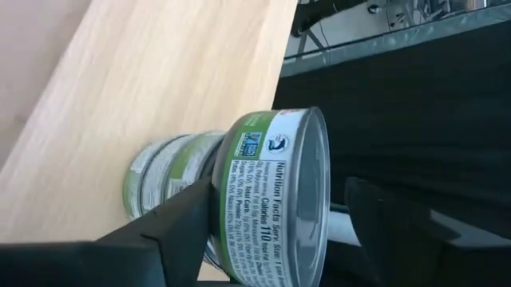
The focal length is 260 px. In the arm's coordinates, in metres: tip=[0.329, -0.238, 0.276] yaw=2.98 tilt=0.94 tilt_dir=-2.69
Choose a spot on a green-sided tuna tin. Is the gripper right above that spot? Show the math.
Green-sided tuna tin: pixel (272, 164)
Where the gripper would land: (142, 184)
Gap right in the image ≈ -0.017 m (measured parallel to the ground, though from here the point appears right of the landing spot)
Gap up in the image ≈ 0.009 m
Image right, in the arm's axes = (cos(yaw), sin(yaw)) = (cos(2.98), sin(2.98)) = (-0.987, 0.161)
Image up, in the arm's axes = (-sin(yaw), cos(yaw)) = (-0.161, -0.987)
Move = gap right × image right + gap up × image up = -0.017 × (-0.987, 0.161) + 0.009 × (-0.161, -0.987) = (0.015, -0.012) m
Goal = tip + move = (0.329, -0.238) + (0.015, -0.012) = (0.344, -0.250) m
Length of the move = √(0.015² + (-0.012)²) = 0.019 m
Lined up (within 0.02 m)? 0.019 < 0.02, so yes
